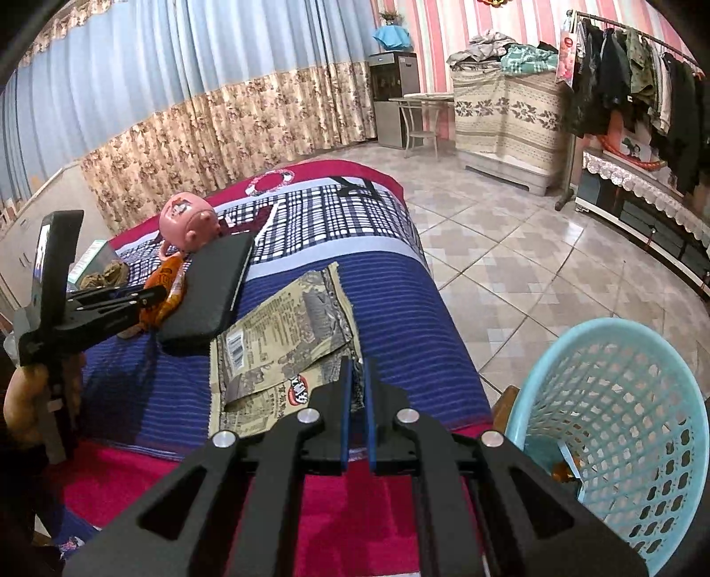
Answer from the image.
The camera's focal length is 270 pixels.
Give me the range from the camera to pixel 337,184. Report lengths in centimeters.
Estimated at 38.1 centimeters.

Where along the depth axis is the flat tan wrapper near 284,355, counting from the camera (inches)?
It's about 6.0 inches away.

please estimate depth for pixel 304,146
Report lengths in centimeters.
That's 242.3 centimeters.

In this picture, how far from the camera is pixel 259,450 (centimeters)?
About 6.5 centimeters.

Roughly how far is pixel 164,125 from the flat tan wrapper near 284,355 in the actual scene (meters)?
About 2.478 meters apart.

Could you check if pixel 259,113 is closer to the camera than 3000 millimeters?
Yes.

